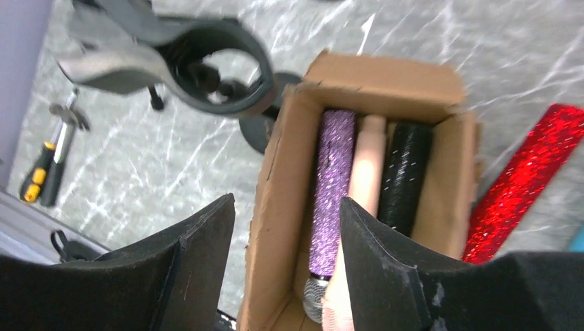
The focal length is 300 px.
Tell me the distance from the viewpoint to the black microphone seen at (407, 173). Give it in mm. 317 millimeters
between the brown cardboard box seen at (386, 72) and the peach-beige microphone seen at (366, 166) which is further from camera the peach-beige microphone
Work out how much farther the surface at (186, 126) lies from the camera than the surface at (173, 286) does. Give it in mm. 345 millimeters
So which is further, the surface at (119, 223) or the surface at (465, 178)? the surface at (119, 223)
what is distance of the surface at (270, 130) to the camera
Give it in mm. 377 millimeters
Is it more than 210 millimeters from the camera to the surface at (45, 122)? Reply YES or NO. YES
Not the pixel distance, the real one: how far is the peach-beige microphone seen at (366, 166) from the brown cardboard box seen at (386, 72) in mm? 108 millimeters
